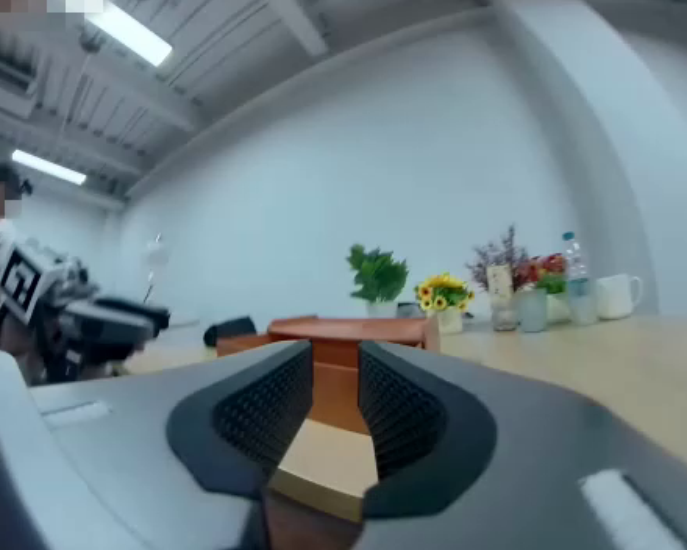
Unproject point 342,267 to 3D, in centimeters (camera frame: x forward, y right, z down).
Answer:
(135.1, -0.4, -3.9)

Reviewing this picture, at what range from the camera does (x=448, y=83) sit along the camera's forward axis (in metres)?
1.044

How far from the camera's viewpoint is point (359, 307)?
129.2 centimetres

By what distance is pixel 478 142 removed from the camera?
991mm

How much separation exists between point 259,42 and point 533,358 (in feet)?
8.401

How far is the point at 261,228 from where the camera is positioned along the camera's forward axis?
1.668 m

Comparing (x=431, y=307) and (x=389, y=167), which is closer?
(x=431, y=307)

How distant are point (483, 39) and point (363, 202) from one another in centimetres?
138.6

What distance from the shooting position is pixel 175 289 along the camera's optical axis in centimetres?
217.4

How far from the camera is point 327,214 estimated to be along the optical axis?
1409mm

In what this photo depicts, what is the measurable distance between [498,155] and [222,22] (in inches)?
90.44

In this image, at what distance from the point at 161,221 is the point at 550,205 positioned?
11.901 feet

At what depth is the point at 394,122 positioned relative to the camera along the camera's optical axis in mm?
1207

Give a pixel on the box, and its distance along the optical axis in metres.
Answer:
(345,335), 0.324 metres

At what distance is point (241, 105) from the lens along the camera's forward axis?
5.599ft

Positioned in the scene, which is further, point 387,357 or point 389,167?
point 389,167

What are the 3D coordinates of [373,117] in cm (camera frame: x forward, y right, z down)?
(126.5, 20.1, -98.0)

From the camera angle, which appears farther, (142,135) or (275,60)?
(142,135)
